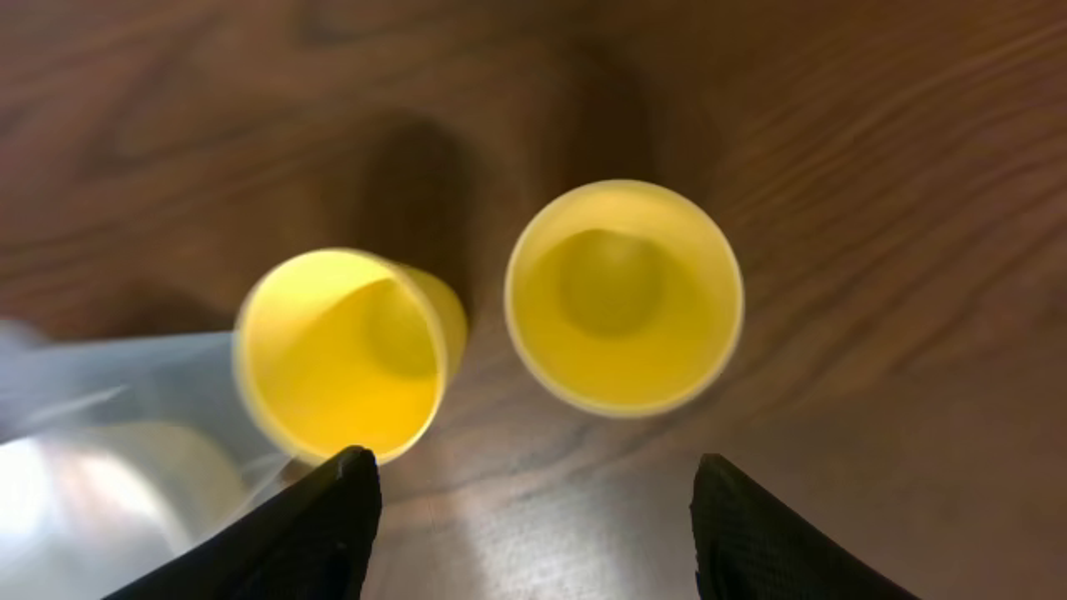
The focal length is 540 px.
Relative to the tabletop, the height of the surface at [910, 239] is 0.0 cm.
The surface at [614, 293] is 0.0 cm above the tabletop.
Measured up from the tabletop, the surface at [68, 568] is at 6.2 cm.
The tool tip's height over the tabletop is 17.0 cm.
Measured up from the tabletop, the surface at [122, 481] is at 7.1 cm.
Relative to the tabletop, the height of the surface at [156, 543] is 6.9 cm.
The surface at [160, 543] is 6.9 cm above the tabletop.
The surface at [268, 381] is 7.8 cm above the tabletop.
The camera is 26.1 cm above the tabletop.
